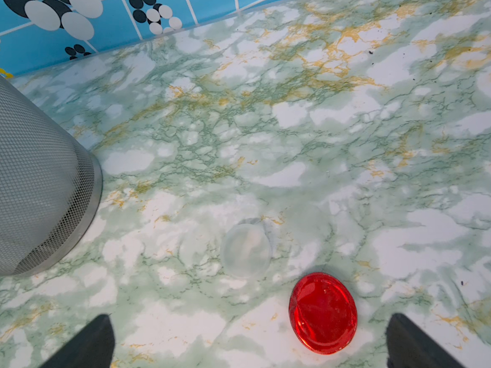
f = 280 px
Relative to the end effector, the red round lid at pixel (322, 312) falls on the right.
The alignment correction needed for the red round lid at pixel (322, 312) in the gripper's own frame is 3in right and 6in down.
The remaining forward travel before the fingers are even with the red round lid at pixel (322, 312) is 5in.
